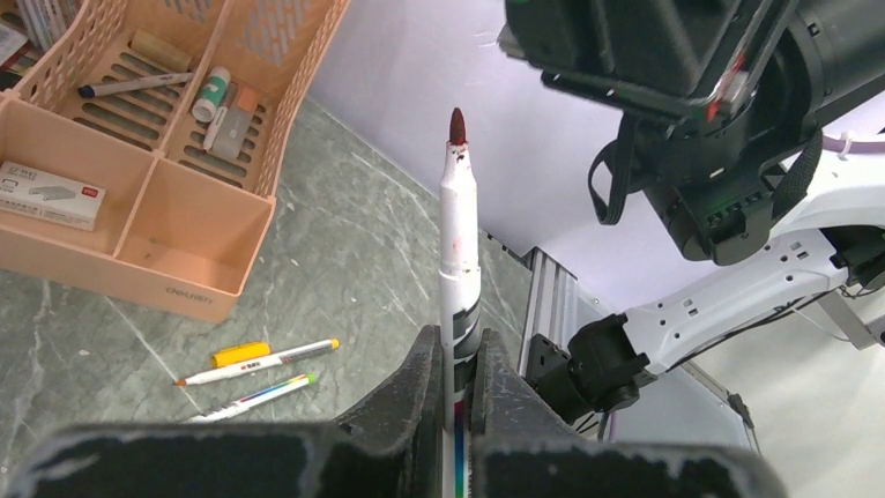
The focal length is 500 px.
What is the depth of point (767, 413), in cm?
120.4
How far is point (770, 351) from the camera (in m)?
1.09
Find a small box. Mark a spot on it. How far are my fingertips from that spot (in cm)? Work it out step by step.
Where the fingertips would meet: pixel (468, 339), depth ≈ 14.9 cm
Small box: pixel (49, 197), depth ≈ 32.9 cm
Ahead = object depth − fingertip depth = 32.9 − 14.9 = 18.0 cm
Right of the fingertips ≈ -28.7 cm
Down from the fingertips ≈ -7.3 cm
Distance = √(ahead² + right² + down²) = √(18.0² + (-28.7)² + (-7.3)²) = 34.7 cm
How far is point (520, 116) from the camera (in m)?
0.69
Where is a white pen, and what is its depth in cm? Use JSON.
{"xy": [90, 91], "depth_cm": 43.0}
